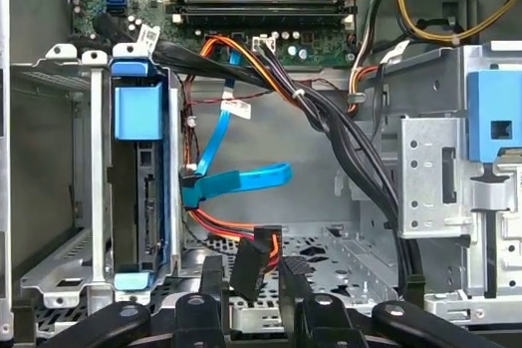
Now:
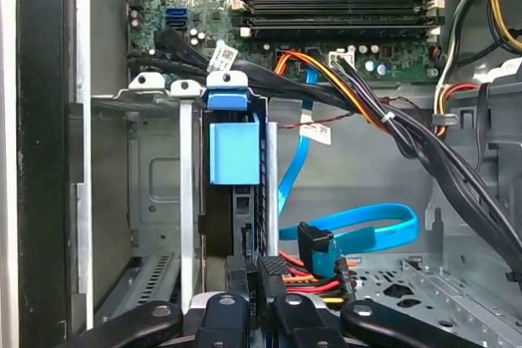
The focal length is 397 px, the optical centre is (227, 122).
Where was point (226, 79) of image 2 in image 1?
[129, 50]
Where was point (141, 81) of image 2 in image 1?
[57, 51]
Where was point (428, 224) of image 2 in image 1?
[337, 190]
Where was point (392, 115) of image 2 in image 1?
[302, 91]
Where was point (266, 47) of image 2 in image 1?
[197, 33]
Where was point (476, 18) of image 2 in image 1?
[389, 9]
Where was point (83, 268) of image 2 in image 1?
[2, 211]
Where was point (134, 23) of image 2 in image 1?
[77, 10]
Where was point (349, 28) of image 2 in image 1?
[270, 15]
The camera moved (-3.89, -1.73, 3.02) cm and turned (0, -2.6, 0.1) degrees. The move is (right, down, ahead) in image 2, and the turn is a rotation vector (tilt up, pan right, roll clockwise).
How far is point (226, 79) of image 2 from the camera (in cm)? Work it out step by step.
Match in image 1: (129, 50)
Lens distortion: small
Corrected for the turn = (129, 50) rotated by (0, 2.6, -0.1) degrees = (148, 51)
Disparity in x = 148 - 226 = -78 px
Pixels from centre = 148 - 227 = -79 px
Depth = (focal length · move right - pixels from centre · move ahead) / disparity = (397 · (-3.89) - (-79) · 3.02) / (-78) = (-1544.33 - (-238.58)) / (-78) = -1305.75 / (-78) = 16.7 cm
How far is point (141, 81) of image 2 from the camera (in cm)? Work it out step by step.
Match in image 1: (57, 51)
Lens distortion: small
Corrected for the turn = (57, 51) rotated by (0, 2.6, -0.1) degrees = (78, 53)
Disparity in x = 78 - 141 = -63 px
Pixels from centre = 78 - 227 = -149 px
Depth = (focal length · move right - pixels from centre · move ahead) / disparity = (397 · (-3.89) - (-149) · 3.02) / (-63) = (-1544.33 - (-449.98)) / (-63) = -1094.35 / (-63) = 17.4 cm
